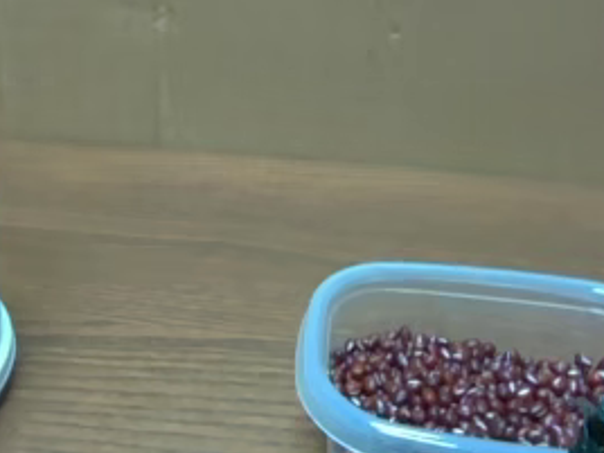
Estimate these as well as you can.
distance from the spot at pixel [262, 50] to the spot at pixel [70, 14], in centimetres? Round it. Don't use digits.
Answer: Seventeen centimetres.
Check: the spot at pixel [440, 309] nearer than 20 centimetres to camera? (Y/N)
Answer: N.
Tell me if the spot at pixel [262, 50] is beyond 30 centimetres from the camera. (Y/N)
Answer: Y.
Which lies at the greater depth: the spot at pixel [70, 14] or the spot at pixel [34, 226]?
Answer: The spot at pixel [70, 14].
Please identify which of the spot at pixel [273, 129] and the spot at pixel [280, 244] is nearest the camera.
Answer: The spot at pixel [280, 244].
